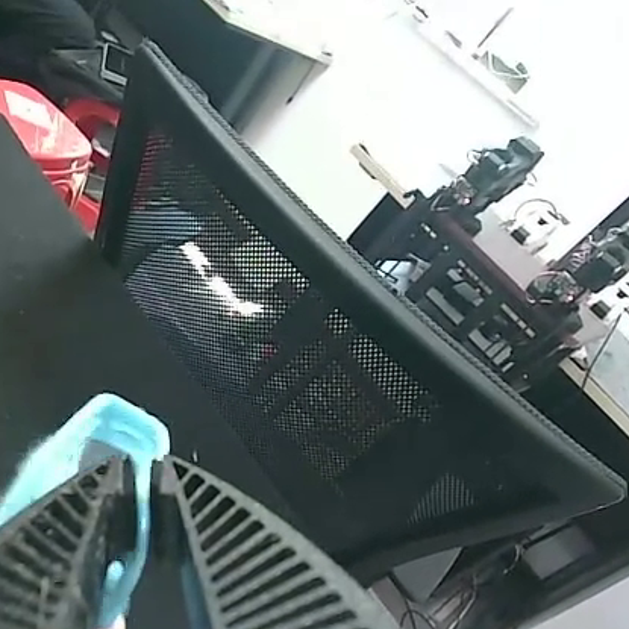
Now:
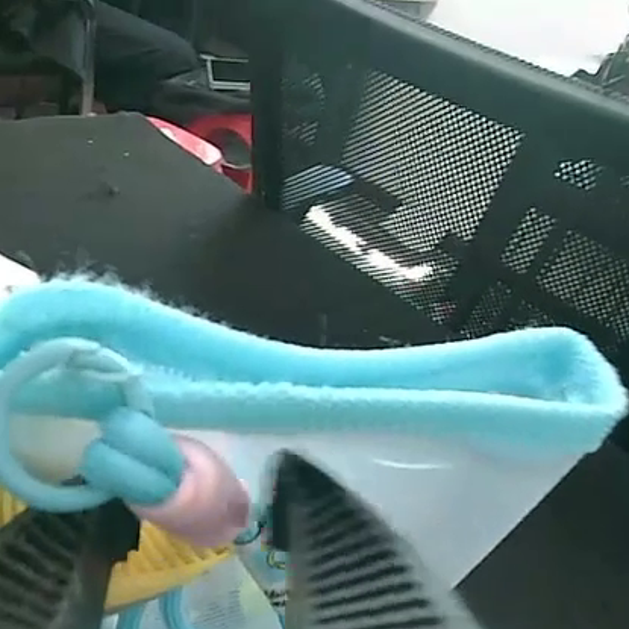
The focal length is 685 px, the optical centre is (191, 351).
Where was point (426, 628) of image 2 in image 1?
on the gripper
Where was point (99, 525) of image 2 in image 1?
on the gripper
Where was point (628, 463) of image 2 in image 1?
hidden
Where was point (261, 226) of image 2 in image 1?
[91, 280]
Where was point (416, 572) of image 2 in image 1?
on the gripper
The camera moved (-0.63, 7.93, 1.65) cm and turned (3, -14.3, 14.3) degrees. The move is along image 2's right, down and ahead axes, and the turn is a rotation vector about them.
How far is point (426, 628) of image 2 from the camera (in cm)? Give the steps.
In image 1: it moves with the camera, so can't triangulate
Depth by eye ≈ 8.7 cm
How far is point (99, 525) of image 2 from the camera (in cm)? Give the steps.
In image 1: it moves with the camera, so can't triangulate
Depth by eye ≈ 11.2 cm
